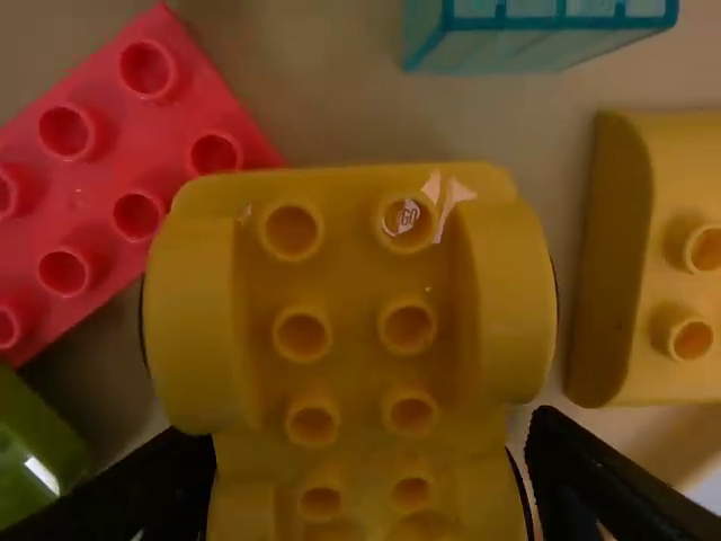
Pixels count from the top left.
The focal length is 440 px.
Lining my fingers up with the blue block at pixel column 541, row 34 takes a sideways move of 24 millimetres to the right.
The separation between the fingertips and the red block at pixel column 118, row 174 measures 70 millimetres.
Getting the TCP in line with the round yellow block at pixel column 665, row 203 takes 50 millimetres to the right and 51 millimetres up.
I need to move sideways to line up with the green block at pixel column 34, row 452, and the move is 58 millimetres to the left.
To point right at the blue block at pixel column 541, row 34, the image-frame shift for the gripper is up.
